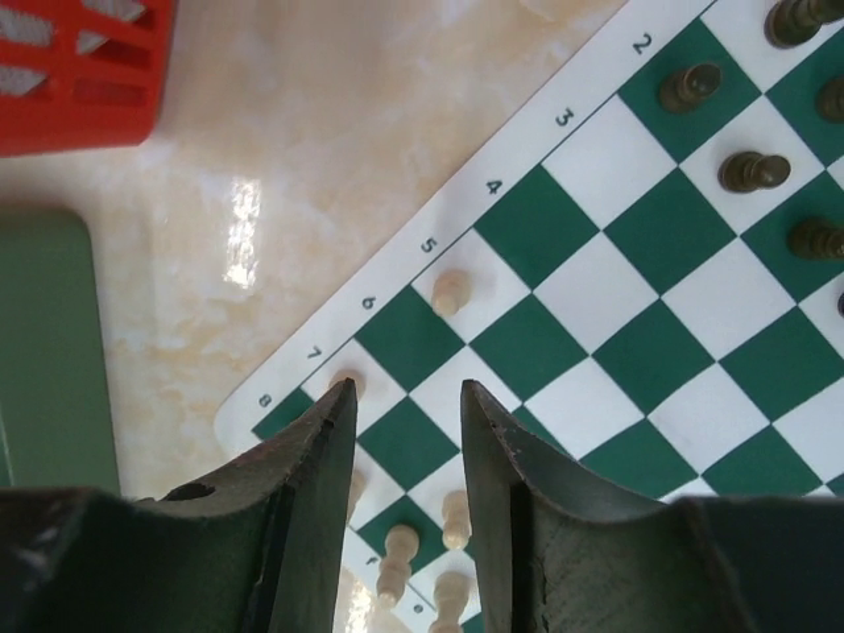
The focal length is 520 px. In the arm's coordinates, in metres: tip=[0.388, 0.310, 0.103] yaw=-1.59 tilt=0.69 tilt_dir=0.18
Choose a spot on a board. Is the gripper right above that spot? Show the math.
Board: at (642, 317)
Going straight down, the gripper lands at: (442, 329)
Gap right in the picture ~ 0.085 m
Gap up in the picture ~ 0.010 m
Picture right, in the arm's axes = (cos(yaw), sin(yaw)) = (cos(-1.59), sin(-1.59)) = (-0.019, -1.000)
Picture up, in the arm's axes = (-sin(yaw), cos(yaw)) = (1.000, -0.019)
Move = gap right * picture right + gap up * picture up = 0.085 * (-0.019, -1.000) + 0.010 * (1.000, -0.019) = (0.008, -0.085) m
Target = tip + move = (0.388, 0.310) + (0.008, -0.085) = (0.396, 0.225) m
Length of the move = sqrt(0.008**2 + (-0.085)**2) = 0.085 m
Lined up (within 0.02 m)? 0.085 >= 0.02, so no
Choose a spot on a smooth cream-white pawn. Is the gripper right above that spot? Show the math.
Smooth cream-white pawn: at (452, 286)
Going straight down, the gripper lands at: (442, 329)
Gap right in the picture ~ 0.006 m
Gap up in the picture ~ 0.021 m
Picture right, in the arm's axes = (cos(yaw), sin(yaw)) = (cos(-1.59), sin(-1.59)) = (-0.019, -1.000)
Picture up, in the arm's axes = (-sin(yaw), cos(yaw)) = (1.000, -0.019)
Move = gap right * picture right + gap up * picture up = 0.006 * (-0.019, -1.000) + 0.021 * (1.000, -0.019) = (0.021, -0.006) m
Target = tip + move = (0.388, 0.310) + (0.021, -0.006) = (0.409, 0.304) m
Length of the move = sqrt(0.021**2 + (-0.006)**2) = 0.022 m
Lined up (within 0.02 m)? 0.022 >= 0.02, so no
